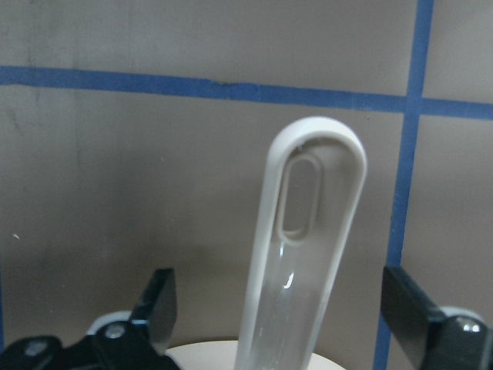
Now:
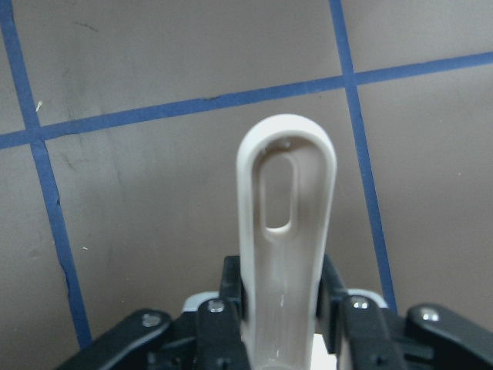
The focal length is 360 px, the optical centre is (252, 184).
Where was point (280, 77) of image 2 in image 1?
[323, 78]
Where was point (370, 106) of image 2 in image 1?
[428, 146]
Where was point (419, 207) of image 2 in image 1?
[449, 286]
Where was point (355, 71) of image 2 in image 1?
[424, 95]
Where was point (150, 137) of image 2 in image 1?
[131, 115]
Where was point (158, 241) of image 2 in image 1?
[111, 250]
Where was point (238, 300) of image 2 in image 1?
on the gripper
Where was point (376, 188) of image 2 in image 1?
[403, 251]
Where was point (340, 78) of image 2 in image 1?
[402, 99]
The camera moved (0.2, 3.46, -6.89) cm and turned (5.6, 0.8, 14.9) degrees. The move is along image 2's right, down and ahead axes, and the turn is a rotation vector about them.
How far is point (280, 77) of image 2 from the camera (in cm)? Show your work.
Match in image 1: (323, 78)
Lens distortion: small
With the camera's turn undone = (323, 78) rotated by (-5.6, -0.8, -14.9) degrees = (292, 102)
Parallax in y = 102 - 77 = 25 px
Pixels from centre = 102 - 184 = -82 px
Depth = (focal length * move down - pixels from centre * move ahead) / parallax = (360 * 3.46 - (-82) * (-6.89)) / 25 = (1245.6 - 564.98) / 25 = 680.62 / 25 = 27.2 cm
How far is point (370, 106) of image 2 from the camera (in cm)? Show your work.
Match in image 1: (428, 146)
Lens distortion: small
With the camera's turn undone = (428, 146) rotated by (-5.6, -0.8, -14.9) degrees = (409, 139)
Parallax in x = 409 - 370 = 39 px
Pixels from centre = 409 - 252 = 157 px
Depth = (focal length * move right - pixels from centre * move ahead) / parallax = (360 * 0.2 - 157 * (-6.89)) / 39 = (72 - (-1081.73)) / 39 = 1153.73 / 39 = 29.6 cm
